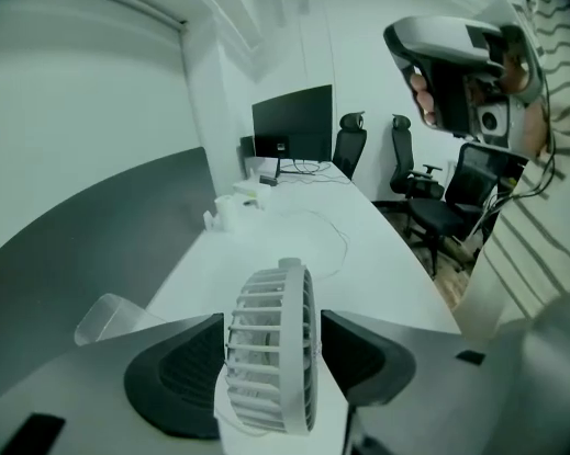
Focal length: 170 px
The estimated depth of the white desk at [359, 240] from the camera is 41.3 centimeters.
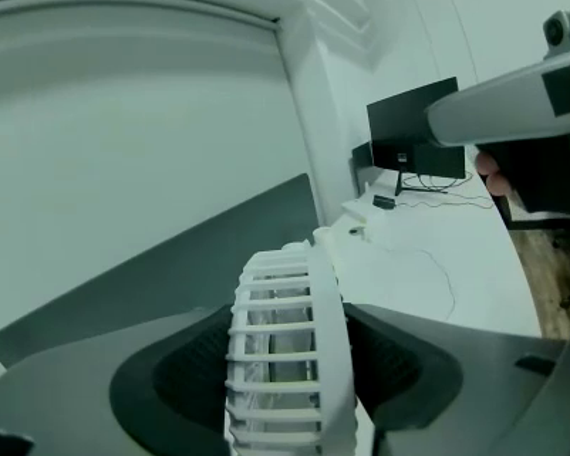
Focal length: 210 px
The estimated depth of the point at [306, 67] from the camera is 87.1 centimeters.
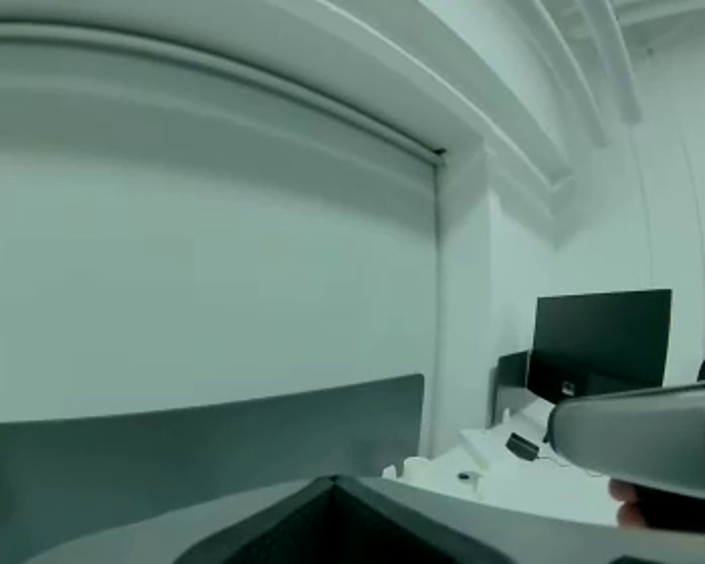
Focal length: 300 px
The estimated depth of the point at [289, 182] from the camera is 76.4 centimeters.
